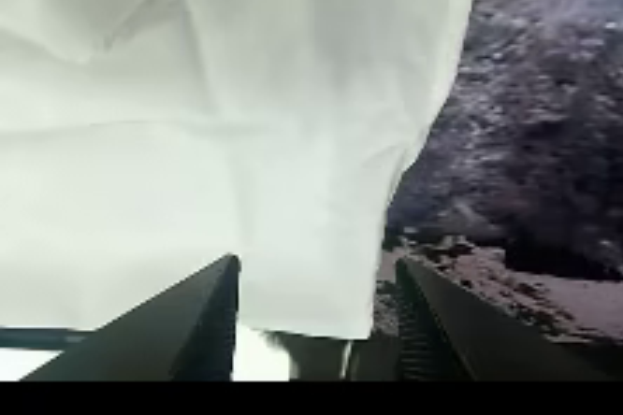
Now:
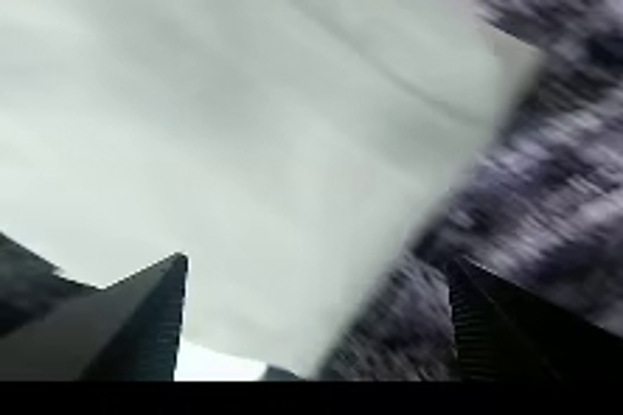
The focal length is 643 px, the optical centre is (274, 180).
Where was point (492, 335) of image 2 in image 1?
on the gripper
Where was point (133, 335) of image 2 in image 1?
on the gripper
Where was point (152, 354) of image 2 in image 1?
on the gripper
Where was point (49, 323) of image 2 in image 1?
on the gripper
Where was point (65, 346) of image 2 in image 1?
on the gripper
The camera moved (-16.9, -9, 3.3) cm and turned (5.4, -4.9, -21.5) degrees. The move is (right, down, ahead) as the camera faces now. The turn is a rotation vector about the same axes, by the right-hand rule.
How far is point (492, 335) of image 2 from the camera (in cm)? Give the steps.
Same point in image 1: it moves with the camera, so can't triangulate
Depth by eye ≈ 14.3 cm
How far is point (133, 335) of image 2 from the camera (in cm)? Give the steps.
Same point in image 1: it moves with the camera, so can't triangulate
Depth by eye ≈ 13.2 cm
